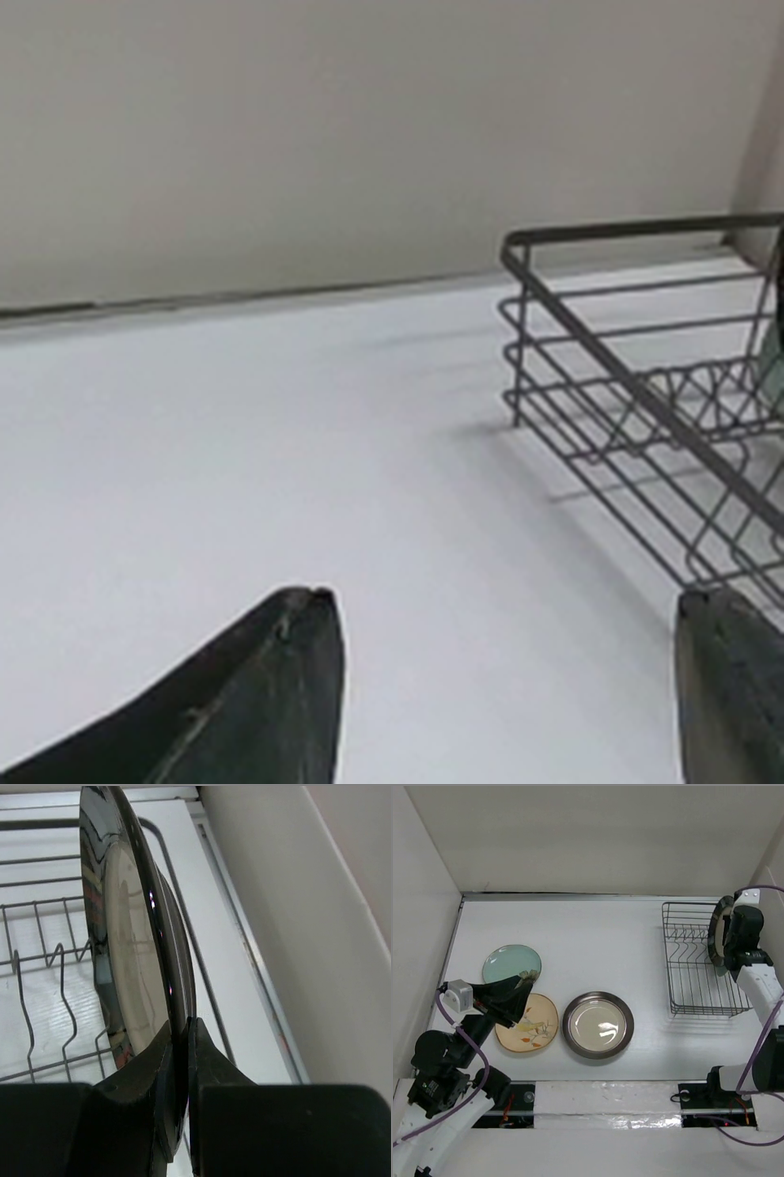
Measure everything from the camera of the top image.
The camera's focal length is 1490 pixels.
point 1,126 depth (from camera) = 798 mm
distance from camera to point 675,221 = 1042 mm
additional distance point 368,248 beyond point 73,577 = 308 mm
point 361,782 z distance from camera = 591 mm
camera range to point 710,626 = 123 mm
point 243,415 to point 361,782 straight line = 252 mm
